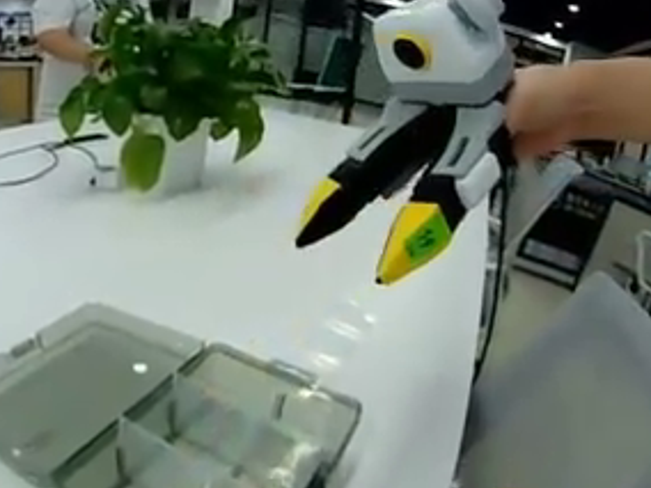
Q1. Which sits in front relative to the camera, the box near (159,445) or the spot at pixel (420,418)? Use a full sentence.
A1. Between the box near (159,445) and the spot at pixel (420,418), the lens is nearest to the box near (159,445).

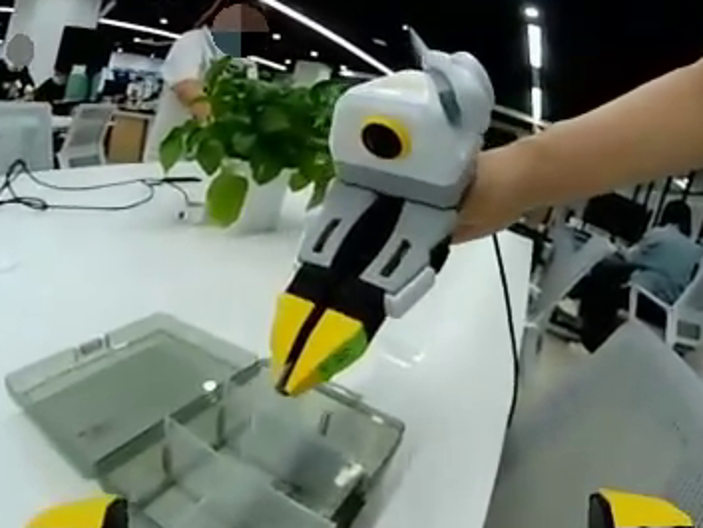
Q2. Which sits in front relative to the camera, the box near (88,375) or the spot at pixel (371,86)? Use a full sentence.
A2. Between the box near (88,375) and the spot at pixel (371,86), the lens is nearest to the spot at pixel (371,86).

